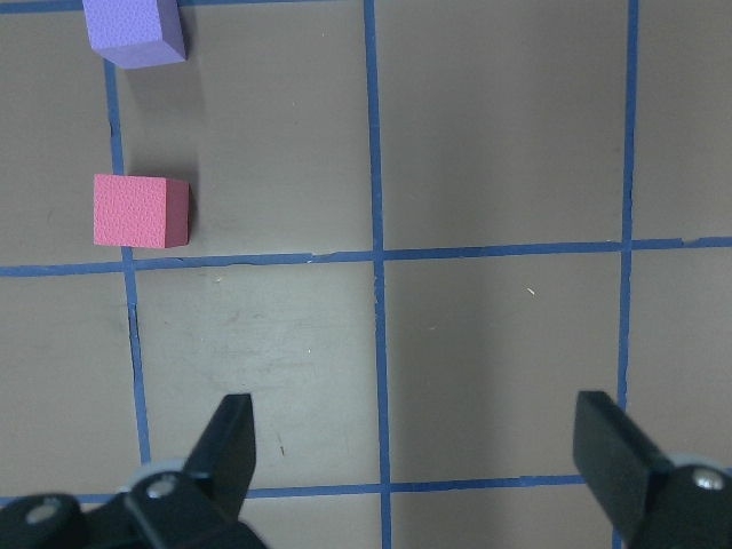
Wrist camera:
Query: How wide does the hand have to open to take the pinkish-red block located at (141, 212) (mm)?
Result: 79 mm
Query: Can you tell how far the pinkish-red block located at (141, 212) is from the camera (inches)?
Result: 18 in
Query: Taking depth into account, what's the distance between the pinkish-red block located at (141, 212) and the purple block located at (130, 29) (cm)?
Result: 15 cm
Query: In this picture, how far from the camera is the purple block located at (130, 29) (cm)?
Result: 43 cm
